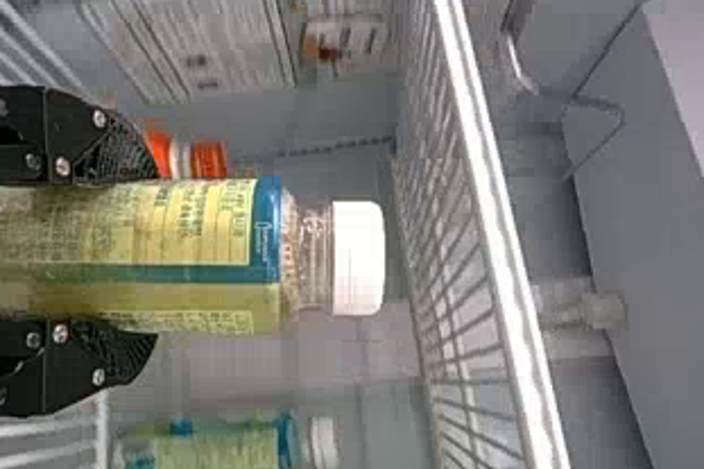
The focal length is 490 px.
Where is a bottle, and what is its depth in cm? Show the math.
Location: (159, 254)
Edge pixels: (143, 184), (143, 331)
Apparent size = 331 - 184 = 147 px
Real size ~ 5.0 cm
Depth = focal length * real size / apparent size = 490 * 5.0 / 147 = 16.7 cm
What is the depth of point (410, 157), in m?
0.470
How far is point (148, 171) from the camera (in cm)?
17.9
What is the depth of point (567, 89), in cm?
51.8
